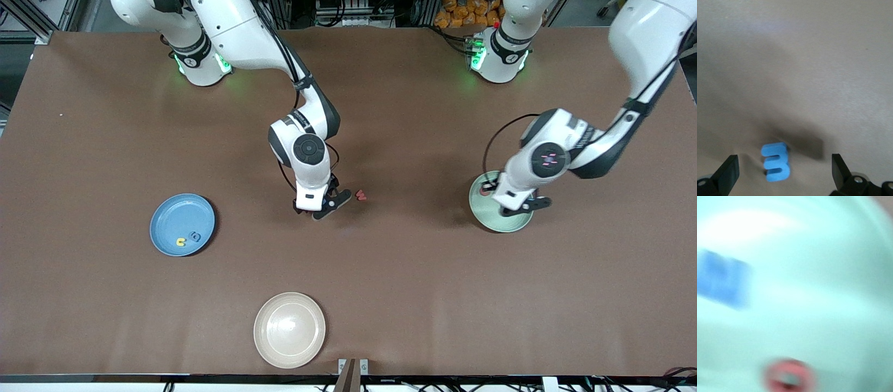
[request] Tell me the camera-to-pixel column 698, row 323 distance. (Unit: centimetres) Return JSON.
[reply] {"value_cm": 20.3}
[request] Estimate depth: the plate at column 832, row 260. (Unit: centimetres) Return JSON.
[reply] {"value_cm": 18.8}
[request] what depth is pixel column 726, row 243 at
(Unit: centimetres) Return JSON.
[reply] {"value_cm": 18.7}
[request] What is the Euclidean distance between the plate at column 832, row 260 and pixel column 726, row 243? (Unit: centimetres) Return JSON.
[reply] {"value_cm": 6.7}
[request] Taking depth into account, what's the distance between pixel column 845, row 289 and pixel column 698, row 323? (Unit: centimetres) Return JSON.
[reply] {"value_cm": 10.2}
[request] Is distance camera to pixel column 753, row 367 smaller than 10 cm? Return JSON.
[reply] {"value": false}
